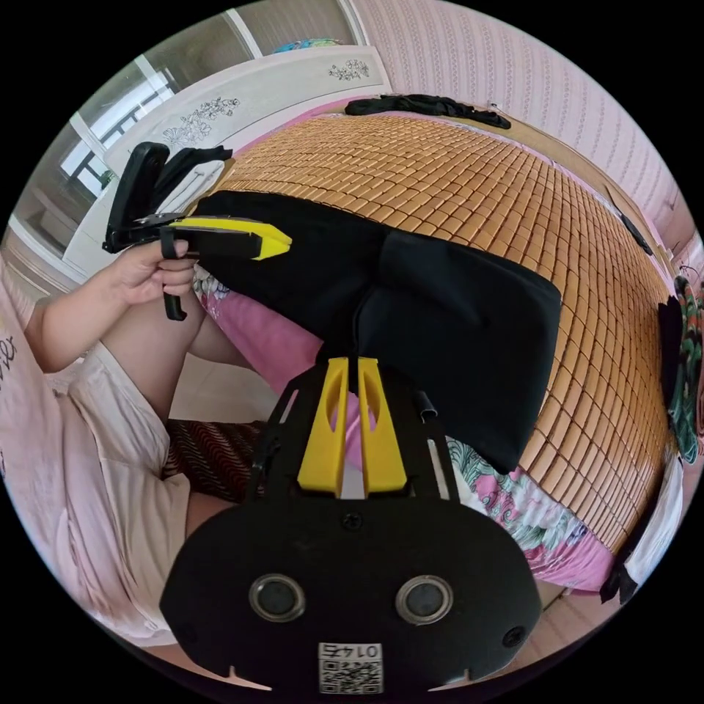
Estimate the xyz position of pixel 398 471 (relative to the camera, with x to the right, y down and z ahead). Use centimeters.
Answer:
(1.5, 3.7, 6.1)

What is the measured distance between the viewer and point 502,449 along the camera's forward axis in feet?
0.431

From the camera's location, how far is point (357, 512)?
4.5 centimetres

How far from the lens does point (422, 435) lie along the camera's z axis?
7.2 cm

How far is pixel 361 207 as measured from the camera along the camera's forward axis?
0.244 metres

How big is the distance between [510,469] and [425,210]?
31.1cm

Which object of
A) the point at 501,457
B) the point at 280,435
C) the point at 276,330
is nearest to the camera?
the point at 280,435

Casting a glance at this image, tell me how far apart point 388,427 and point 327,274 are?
0.182 meters

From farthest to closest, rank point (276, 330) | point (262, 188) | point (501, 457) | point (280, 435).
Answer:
point (262, 188) > point (276, 330) > point (501, 457) > point (280, 435)

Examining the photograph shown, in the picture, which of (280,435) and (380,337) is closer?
(280,435)

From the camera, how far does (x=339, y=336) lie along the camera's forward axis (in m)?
0.193

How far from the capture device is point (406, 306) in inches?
7.16

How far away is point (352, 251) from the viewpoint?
8.34 inches

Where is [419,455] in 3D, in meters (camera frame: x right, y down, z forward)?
(0.023, 0.034, 0.065)

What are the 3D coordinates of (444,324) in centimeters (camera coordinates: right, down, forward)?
(8.0, -3.0, 16.8)

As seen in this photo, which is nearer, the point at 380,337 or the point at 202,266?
the point at 380,337

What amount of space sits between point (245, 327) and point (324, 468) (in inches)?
9.13

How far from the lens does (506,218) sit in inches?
8.03

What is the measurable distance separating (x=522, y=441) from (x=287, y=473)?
0.176 metres

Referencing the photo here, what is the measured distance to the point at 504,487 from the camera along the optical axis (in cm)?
12.9

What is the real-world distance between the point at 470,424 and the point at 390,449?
0.117m

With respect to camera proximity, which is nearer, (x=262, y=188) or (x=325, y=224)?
(x=325, y=224)

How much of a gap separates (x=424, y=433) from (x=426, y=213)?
27.9 centimetres
